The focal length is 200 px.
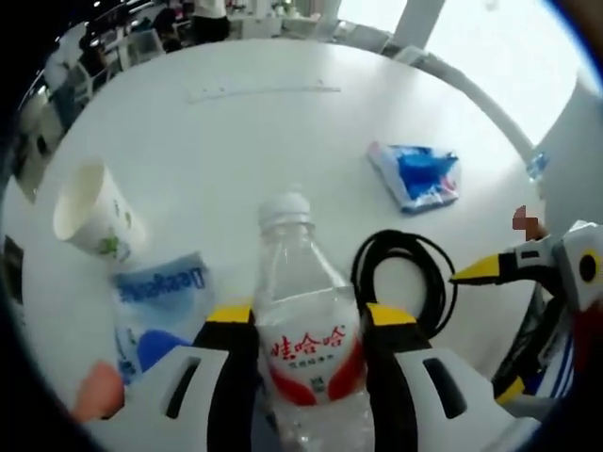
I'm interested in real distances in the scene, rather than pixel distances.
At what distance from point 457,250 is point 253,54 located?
67.2cm

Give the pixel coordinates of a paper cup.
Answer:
(94, 212)

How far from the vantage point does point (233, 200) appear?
0.179m

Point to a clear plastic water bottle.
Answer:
(303, 320)

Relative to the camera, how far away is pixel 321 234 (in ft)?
0.587

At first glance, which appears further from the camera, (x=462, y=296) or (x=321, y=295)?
(x=462, y=296)

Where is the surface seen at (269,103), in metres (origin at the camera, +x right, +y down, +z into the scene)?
(-0.063, -0.185, 0.273)

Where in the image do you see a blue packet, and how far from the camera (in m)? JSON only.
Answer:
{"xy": [415, 174], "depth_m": 0.213}

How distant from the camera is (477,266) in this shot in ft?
0.387

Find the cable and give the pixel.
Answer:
[400,273]

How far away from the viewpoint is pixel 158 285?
111mm

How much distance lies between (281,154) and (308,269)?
162 millimetres

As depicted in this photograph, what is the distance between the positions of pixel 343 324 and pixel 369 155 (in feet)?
0.731

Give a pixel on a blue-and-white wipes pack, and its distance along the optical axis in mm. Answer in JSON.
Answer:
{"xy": [155, 301], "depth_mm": 109}

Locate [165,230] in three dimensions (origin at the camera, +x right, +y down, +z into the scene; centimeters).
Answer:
(-13.3, 0.9, 14.9)

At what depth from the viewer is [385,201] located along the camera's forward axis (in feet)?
0.704

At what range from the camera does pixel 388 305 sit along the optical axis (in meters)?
0.156

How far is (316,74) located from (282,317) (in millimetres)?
480

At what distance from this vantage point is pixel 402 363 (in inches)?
2.11

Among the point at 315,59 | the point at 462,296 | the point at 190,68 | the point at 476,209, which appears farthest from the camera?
the point at 315,59

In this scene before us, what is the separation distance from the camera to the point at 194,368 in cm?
5.1

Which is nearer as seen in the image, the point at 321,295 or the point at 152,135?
the point at 321,295
